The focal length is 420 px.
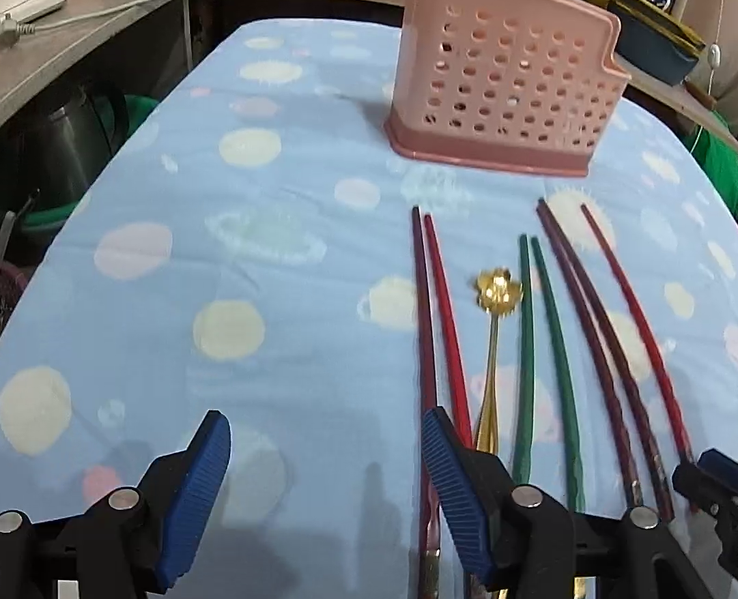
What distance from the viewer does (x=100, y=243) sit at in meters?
0.213

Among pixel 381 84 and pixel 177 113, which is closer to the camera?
pixel 177 113

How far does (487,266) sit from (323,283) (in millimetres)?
100

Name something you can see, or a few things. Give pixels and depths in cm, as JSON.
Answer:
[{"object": "gold flower spoon", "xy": [494, 327], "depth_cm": 22.2}, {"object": "pink perforated utensil holder", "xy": [504, 74], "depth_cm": 24.7}, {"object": "kettle", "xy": [71, 135], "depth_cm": 42.8}, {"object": "blue spotted tablecloth", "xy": [254, 218], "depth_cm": 24.1}]

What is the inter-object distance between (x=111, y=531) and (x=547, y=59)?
322 millimetres

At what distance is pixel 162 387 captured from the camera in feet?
0.564

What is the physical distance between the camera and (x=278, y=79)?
0.356 m

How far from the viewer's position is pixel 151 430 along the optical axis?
0.160 meters

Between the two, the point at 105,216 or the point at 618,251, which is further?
the point at 618,251

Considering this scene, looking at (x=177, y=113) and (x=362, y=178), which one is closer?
(x=362, y=178)

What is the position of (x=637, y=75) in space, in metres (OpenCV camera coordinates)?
(0.514, -0.413, 0.583)

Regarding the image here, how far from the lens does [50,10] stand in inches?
12.55

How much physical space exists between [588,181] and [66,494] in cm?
42.3

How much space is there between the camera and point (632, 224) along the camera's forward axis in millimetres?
305

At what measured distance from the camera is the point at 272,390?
182 millimetres

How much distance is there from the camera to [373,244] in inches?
9.55

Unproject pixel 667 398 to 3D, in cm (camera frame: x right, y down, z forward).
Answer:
(19.0, 6.0, 21.1)

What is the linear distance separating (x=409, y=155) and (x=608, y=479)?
0.821 ft
